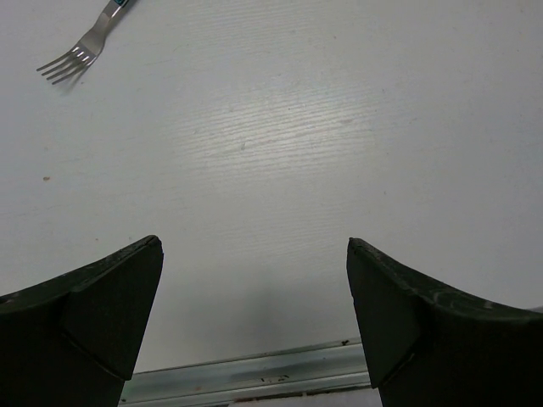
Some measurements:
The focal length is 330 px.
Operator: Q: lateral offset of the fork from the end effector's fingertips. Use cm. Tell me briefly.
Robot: 17.5 cm left or so.
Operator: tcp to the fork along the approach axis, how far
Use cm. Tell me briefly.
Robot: The fork: 24.5 cm.
